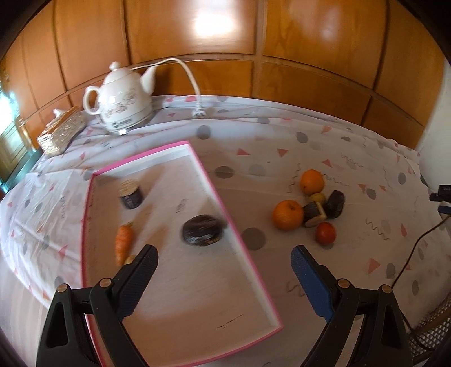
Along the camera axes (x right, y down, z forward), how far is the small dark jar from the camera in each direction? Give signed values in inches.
-5.0, -0.2, 8.4

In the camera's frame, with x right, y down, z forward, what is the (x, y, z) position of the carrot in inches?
-4.8, 2.1, 7.1

